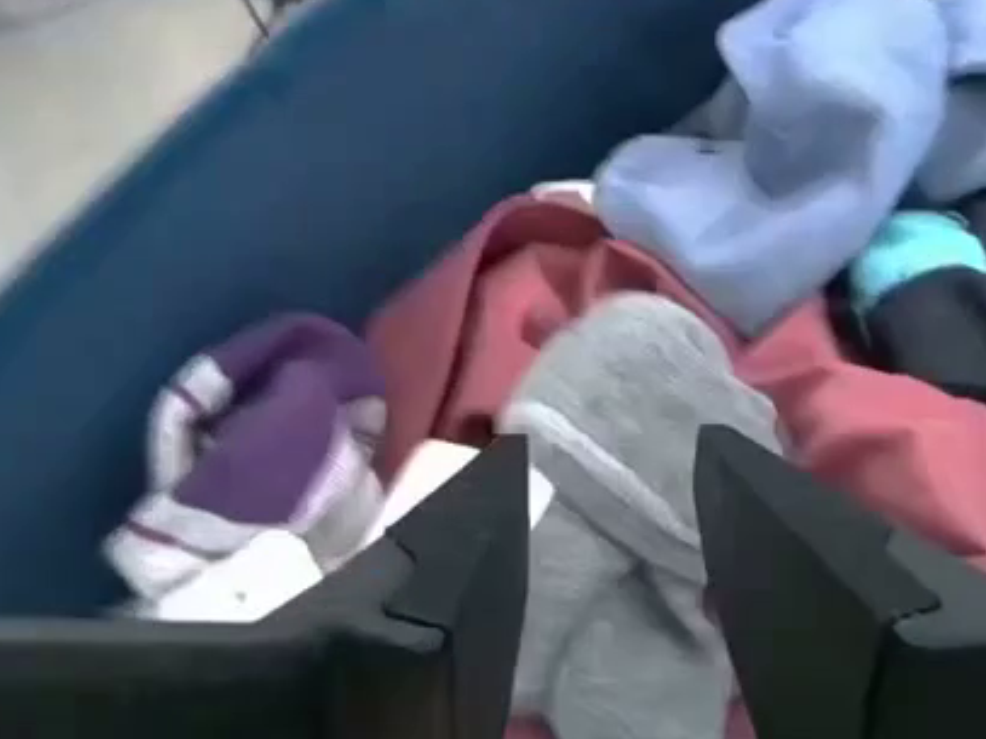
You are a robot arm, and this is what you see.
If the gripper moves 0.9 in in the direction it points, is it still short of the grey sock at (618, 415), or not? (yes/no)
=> Yes.
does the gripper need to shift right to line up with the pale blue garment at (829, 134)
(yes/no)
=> Yes.
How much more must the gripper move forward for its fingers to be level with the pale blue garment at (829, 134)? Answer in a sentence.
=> Ignoring sideways offset, the pale blue garment at (829, 134) is ahead of the fingertips along the gripper's pointing direction by 4.2 in.
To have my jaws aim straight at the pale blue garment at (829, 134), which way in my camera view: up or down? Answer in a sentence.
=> Judging by the wrist camera, the tool tip reaches alignment with the pale blue garment at (829, 134) by moving up.
